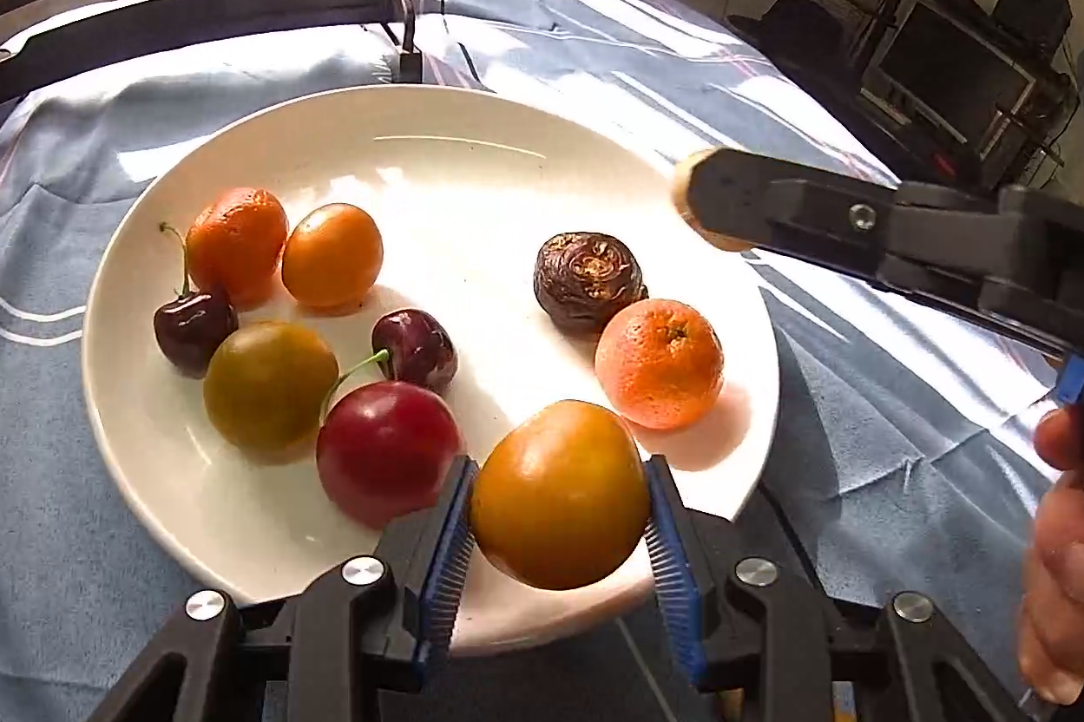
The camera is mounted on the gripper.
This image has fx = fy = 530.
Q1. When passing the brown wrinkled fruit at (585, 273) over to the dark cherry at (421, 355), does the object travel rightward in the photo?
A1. no

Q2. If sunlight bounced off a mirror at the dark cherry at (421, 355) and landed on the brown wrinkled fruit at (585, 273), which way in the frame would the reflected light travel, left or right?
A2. right

